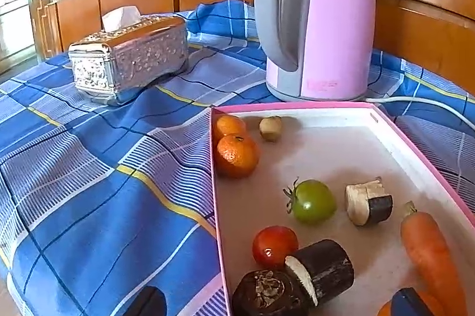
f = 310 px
camera proximity the red tomato near <273, 244> vs the blue checked cloth near <91, 203>	red tomato
the green tomato near <312, 203> depth (cm)	21.6
the green tomato near <312, 203> aperture needed (cm)	3.4
